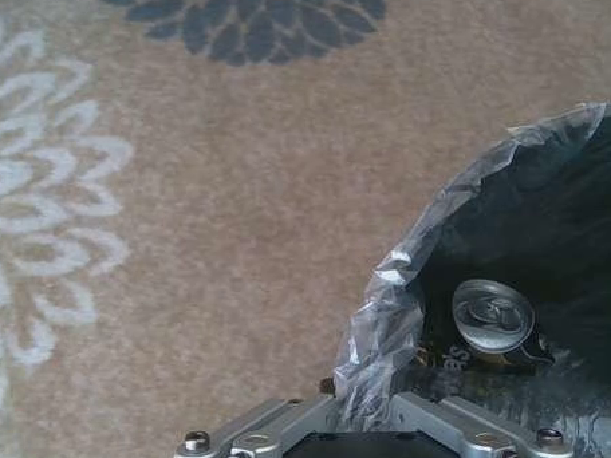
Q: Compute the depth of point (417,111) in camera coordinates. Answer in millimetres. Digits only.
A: 531
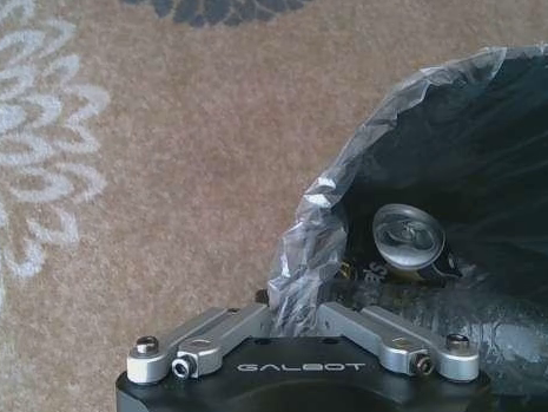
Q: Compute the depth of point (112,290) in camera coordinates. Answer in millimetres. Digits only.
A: 443
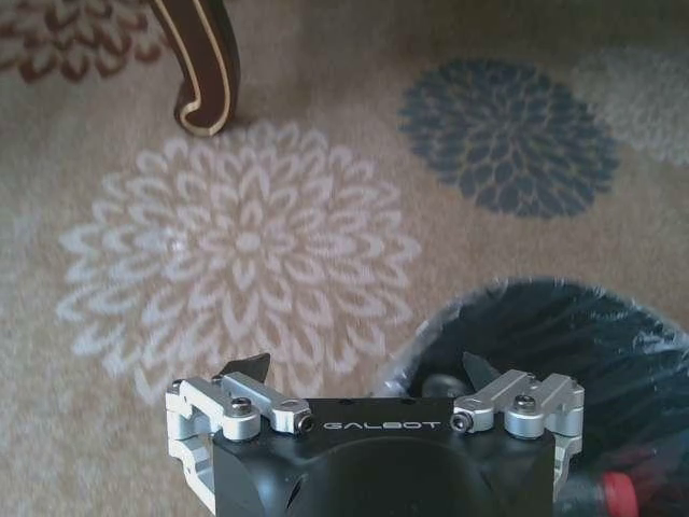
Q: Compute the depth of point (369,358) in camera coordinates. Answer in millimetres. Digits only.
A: 494
